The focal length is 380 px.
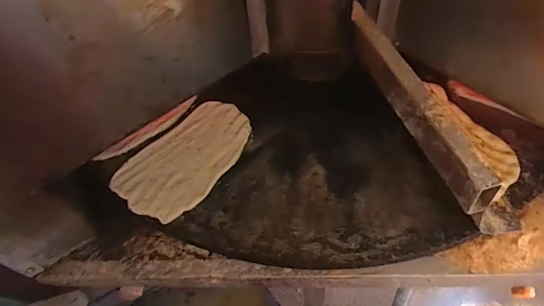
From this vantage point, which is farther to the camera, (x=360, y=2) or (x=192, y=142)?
(x=192, y=142)

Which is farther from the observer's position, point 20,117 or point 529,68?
point 529,68

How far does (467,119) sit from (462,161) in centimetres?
31.7

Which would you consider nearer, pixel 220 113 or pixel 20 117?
pixel 20 117

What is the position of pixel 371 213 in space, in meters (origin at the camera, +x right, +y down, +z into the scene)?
(0.161, 0.097, 0.604)

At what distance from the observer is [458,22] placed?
1.843ft

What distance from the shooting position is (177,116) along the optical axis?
2.359ft

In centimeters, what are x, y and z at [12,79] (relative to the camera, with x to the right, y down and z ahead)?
(-22.6, -6.4, 33.8)

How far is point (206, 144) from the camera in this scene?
671mm

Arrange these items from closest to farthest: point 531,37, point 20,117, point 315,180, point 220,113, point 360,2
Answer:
point 20,117 → point 531,37 → point 360,2 → point 315,180 → point 220,113

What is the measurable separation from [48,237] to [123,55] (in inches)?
12.33

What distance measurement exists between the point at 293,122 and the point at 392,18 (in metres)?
0.240

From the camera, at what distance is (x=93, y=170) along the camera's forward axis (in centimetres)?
59.8

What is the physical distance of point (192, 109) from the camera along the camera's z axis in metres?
0.720

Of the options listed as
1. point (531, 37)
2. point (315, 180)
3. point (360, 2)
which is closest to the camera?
point (531, 37)

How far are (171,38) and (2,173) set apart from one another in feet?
0.883

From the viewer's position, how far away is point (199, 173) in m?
0.642

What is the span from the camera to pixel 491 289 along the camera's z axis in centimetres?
88.1

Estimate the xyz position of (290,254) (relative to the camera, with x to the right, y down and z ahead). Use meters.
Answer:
(0.028, 0.156, 0.573)

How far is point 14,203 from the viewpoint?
511mm

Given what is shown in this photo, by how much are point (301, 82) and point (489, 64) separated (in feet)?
0.997

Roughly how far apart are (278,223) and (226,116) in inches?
9.06

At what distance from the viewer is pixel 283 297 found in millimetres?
1407
